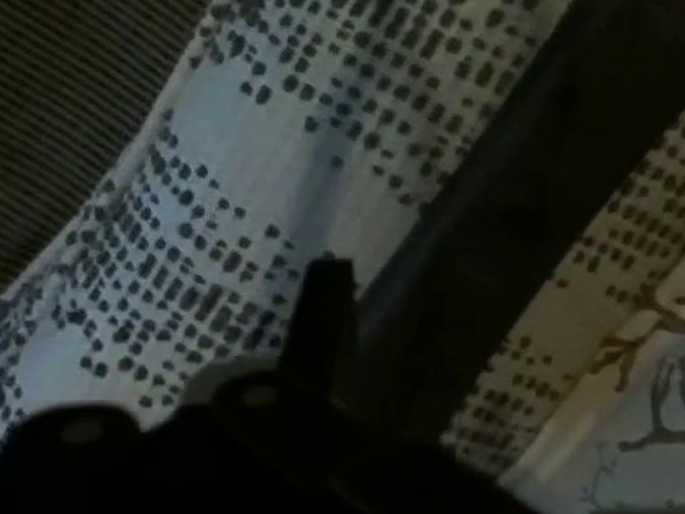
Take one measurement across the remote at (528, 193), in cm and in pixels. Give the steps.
Physical size ≈ 4.8 cm
Opposite edges: (471, 149), (580, 234)
Size in pixels = sqrt((580 - 471)^2 + (234 - 149)^2) = 138 px
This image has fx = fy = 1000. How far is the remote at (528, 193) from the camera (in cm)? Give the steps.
Distance = focal length * physical size / size in pixels = 1000 * 4.8 / 138 = 34.8 cm
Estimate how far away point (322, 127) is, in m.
0.332
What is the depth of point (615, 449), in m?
0.369
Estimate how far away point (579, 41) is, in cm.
31.5
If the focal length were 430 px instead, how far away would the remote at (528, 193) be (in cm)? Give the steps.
Distance = focal length * physical size / size in pixels = 430 * 4.8 / 138 = 15.0 cm
